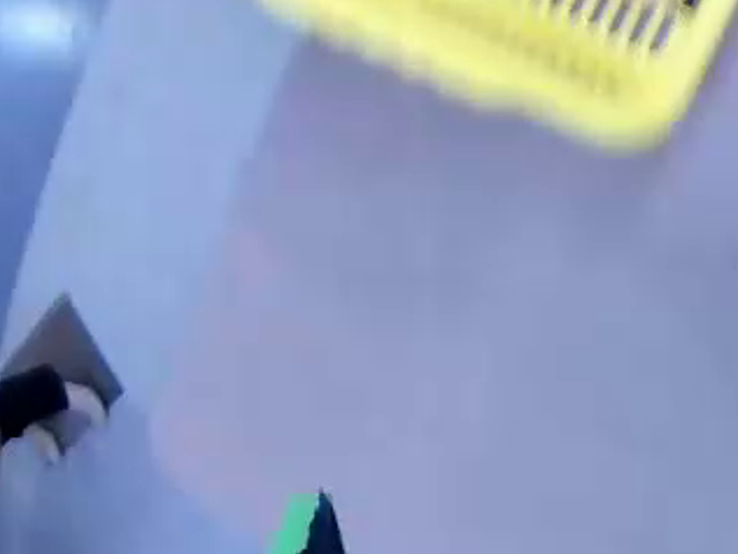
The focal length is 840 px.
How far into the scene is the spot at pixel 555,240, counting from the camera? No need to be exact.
Approximately 52 centimeters
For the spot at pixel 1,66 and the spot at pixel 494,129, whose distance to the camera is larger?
The spot at pixel 1,66
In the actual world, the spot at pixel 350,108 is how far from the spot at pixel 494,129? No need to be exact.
Approximately 10 centimeters
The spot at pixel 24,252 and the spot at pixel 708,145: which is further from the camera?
The spot at pixel 24,252
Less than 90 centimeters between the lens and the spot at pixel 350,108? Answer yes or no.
Yes
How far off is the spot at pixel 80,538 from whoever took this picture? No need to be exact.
Approximately 204 centimeters
